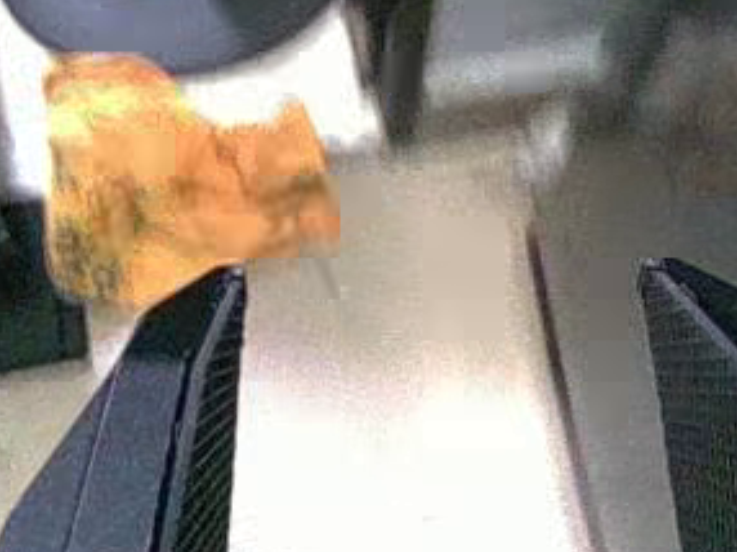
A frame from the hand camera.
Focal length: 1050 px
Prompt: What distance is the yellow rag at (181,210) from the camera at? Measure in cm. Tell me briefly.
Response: It's 78.3 centimetres away.

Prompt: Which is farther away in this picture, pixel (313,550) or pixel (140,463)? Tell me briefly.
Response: That's pixel (313,550).

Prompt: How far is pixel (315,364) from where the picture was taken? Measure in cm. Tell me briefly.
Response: Its depth is about 79.4 centimetres.

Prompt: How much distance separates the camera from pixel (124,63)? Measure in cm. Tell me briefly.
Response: It's roughly 82.3 centimetres from the lens.

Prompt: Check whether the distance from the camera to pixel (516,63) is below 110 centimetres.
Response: Yep

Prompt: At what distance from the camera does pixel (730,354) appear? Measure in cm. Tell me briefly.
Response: I'd say 9.2 centimetres.

